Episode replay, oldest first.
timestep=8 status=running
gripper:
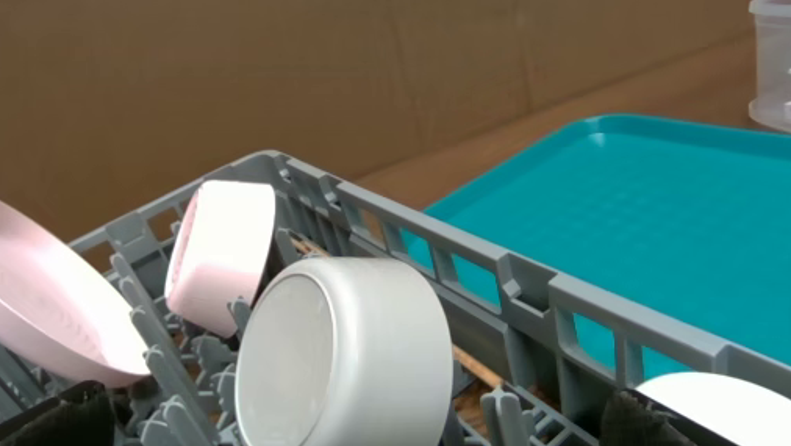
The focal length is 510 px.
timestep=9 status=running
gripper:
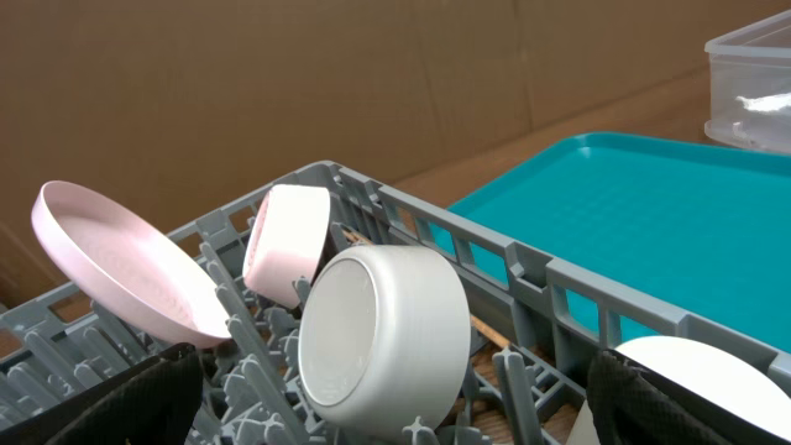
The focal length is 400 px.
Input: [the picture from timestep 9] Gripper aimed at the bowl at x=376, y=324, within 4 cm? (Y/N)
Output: N
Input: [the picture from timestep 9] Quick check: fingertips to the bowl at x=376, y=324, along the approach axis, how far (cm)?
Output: Looks like 8.3 cm.
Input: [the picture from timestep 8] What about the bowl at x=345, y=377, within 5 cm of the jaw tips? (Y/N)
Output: N
